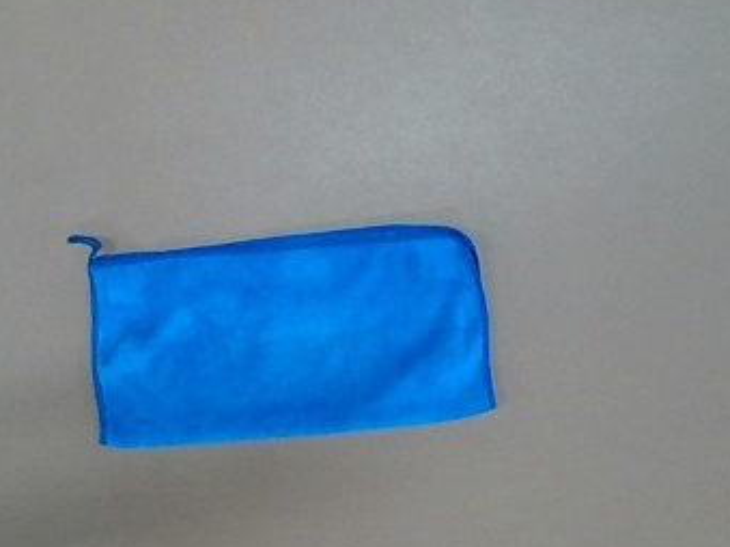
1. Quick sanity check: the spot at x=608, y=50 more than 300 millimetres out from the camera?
yes
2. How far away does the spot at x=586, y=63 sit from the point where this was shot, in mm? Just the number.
639
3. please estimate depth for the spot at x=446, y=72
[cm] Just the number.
63.7
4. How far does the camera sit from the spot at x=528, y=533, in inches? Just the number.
25.5
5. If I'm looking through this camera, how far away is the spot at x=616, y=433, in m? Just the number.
0.648
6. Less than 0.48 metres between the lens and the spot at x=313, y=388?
no
